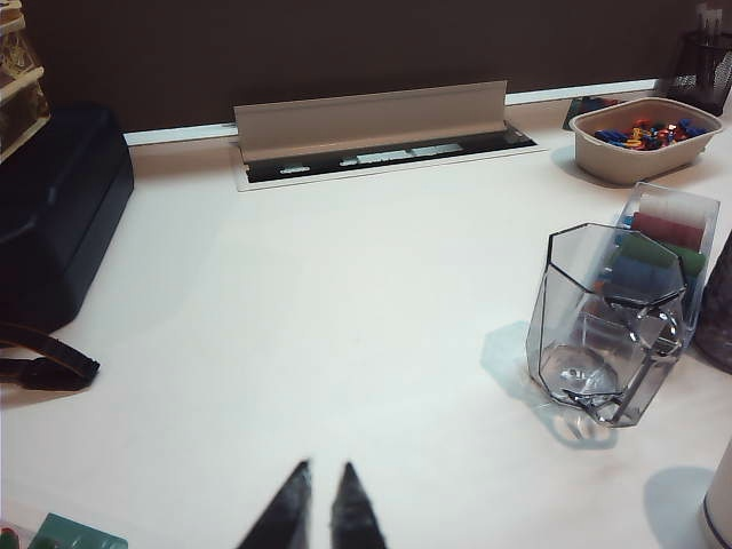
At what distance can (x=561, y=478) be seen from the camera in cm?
30.9

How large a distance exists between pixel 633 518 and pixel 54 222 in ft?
1.410

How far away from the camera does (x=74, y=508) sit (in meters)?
0.294

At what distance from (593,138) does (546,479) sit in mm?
410

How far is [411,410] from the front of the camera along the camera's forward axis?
0.348 m

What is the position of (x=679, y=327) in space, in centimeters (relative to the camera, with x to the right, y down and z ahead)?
(16.0, 2.7, 27.6)

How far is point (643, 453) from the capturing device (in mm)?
323

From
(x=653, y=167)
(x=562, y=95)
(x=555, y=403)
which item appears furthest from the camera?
(x=562, y=95)

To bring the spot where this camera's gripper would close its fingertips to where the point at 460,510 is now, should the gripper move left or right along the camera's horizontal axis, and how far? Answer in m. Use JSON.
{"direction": "right", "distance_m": 0.057}

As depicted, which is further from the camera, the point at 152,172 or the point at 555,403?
the point at 152,172

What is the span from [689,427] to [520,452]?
0.115 meters

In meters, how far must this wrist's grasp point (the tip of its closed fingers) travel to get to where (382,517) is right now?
0.219

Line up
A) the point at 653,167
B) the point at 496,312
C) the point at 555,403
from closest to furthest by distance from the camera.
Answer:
the point at 555,403, the point at 496,312, the point at 653,167

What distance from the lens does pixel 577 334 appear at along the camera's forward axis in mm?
307

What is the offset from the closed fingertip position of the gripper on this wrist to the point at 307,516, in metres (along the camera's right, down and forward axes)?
(-0.029, 0.096, 0.196)

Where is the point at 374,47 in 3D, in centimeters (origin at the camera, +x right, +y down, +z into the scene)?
(-0.2, -29.4, 67.1)

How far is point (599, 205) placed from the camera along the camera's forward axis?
0.560m

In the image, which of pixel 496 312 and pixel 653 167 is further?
pixel 653 167

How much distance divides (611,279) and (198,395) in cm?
28.8

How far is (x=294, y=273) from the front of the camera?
1.519 ft

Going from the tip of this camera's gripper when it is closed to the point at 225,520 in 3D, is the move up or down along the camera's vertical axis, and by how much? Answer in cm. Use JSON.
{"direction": "down", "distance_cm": 9.8}

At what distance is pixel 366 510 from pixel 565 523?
11.0 cm

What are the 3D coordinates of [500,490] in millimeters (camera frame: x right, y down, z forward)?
(73, 125, 304)

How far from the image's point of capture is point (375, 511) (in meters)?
0.293

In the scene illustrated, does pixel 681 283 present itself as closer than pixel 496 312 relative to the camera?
Yes

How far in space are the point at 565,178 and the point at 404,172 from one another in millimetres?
188

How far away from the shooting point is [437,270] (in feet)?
1.534
